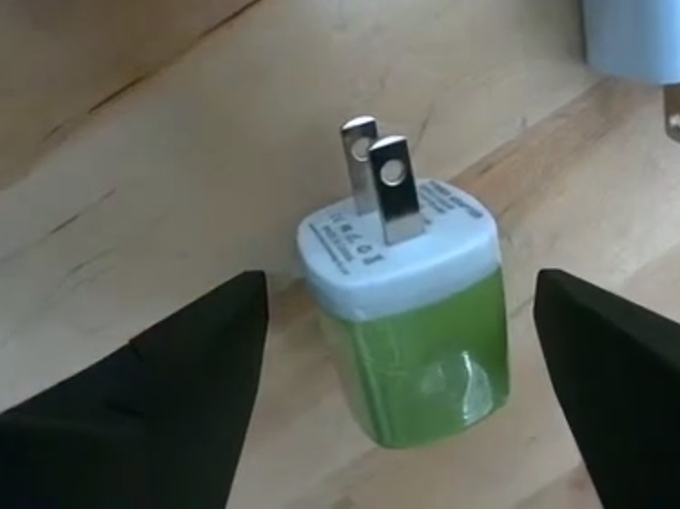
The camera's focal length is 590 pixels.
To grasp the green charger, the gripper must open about 27 mm.
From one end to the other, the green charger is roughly 50 mm.
